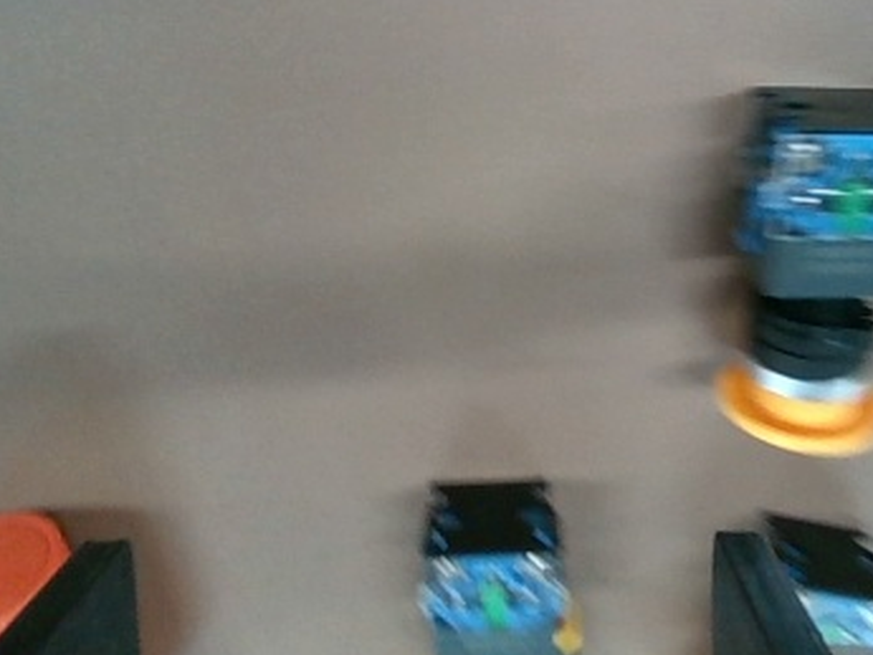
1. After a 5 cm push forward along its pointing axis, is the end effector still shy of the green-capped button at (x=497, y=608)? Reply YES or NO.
YES
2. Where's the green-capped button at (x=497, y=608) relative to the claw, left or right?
Right, as far as I can tell.
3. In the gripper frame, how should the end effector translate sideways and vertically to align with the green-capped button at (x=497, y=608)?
You'd move 1.2 cm to the right and 5.1 cm down.
